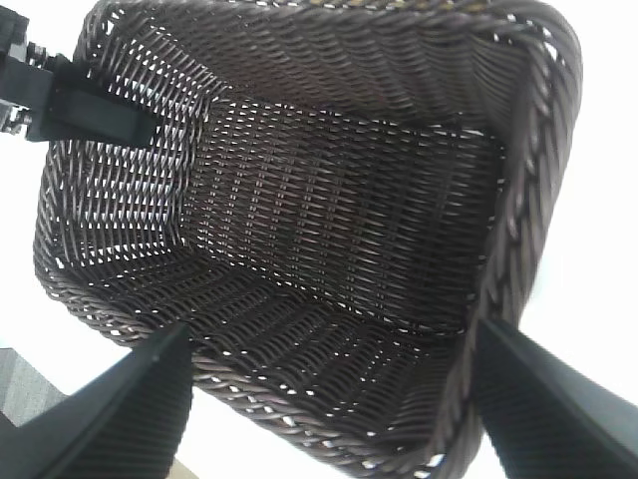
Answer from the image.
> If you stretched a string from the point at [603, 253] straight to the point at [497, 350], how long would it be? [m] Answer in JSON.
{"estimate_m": 0.194}
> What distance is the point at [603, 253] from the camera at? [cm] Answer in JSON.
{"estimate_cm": 26.6}
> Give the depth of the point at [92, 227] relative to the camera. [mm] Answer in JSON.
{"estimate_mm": 344}
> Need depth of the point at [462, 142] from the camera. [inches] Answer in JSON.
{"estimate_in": 12.1}
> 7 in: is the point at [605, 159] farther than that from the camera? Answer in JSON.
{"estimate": true}
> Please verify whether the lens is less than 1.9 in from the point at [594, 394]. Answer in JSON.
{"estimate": false}
